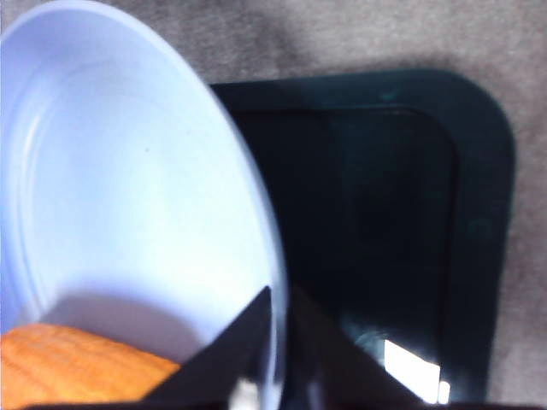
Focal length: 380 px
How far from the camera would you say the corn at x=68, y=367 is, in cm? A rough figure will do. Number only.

16

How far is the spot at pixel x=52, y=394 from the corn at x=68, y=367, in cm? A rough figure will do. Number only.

1

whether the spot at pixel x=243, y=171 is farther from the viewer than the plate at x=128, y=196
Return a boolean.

False

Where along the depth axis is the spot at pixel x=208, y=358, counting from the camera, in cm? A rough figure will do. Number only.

8

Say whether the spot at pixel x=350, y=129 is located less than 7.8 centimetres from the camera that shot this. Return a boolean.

False

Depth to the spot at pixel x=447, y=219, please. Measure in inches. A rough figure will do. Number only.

4

